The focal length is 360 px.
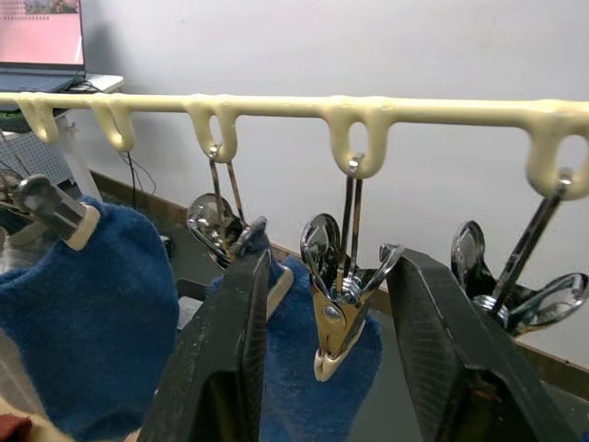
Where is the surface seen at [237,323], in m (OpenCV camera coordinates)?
(-0.011, 0.020, 0.068)

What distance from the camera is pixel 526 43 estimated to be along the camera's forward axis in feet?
1.994

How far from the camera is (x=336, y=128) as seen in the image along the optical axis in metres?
0.090

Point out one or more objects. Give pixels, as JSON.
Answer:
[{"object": "bare metal clip", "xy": [338, 308]}]

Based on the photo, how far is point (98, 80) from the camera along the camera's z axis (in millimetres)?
956

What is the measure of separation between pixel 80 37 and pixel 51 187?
1022mm

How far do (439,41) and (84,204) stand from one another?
0.699 m

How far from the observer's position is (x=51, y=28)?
0.959 m

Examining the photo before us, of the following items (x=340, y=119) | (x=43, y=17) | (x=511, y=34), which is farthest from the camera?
(x=43, y=17)

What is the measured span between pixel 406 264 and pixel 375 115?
0.120 feet

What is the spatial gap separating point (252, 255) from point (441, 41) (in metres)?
0.725

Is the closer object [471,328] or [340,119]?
[471,328]

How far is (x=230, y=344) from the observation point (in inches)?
2.50

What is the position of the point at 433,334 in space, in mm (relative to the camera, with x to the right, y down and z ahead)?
(27, 23, 70)

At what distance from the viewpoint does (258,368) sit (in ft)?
0.234

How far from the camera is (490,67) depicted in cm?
65.2

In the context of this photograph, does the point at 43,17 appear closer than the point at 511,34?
No

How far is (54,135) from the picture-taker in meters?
0.161
